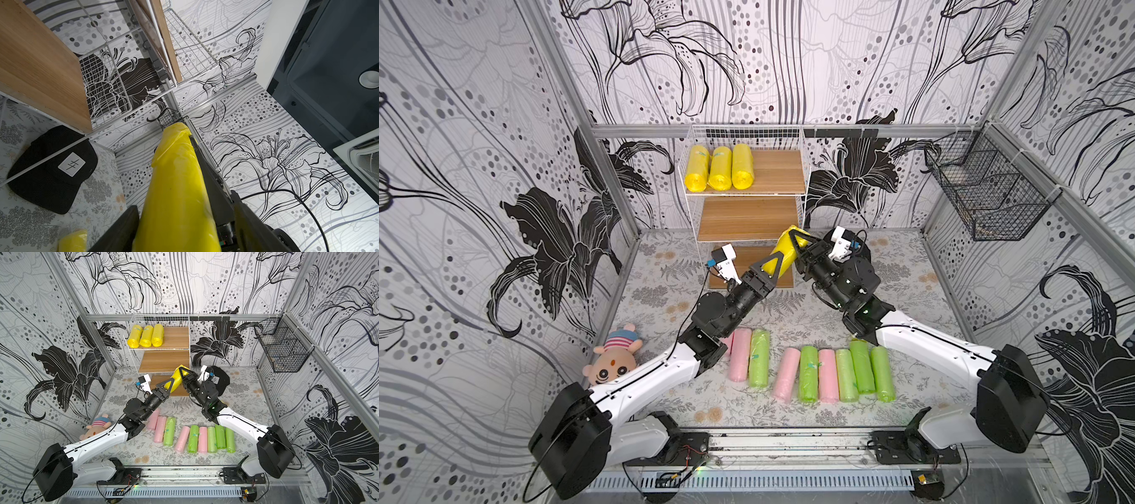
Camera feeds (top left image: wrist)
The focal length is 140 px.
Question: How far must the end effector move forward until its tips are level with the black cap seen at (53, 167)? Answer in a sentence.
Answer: Moving straight along its axis, the tool tip reaches the level of the black cap seen at (53, 167) after 22.8 centimeters.

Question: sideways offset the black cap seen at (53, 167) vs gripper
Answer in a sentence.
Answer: The sideways correction needed to align the end effector with the black cap seen at (53, 167) is 34.2 centimeters left.

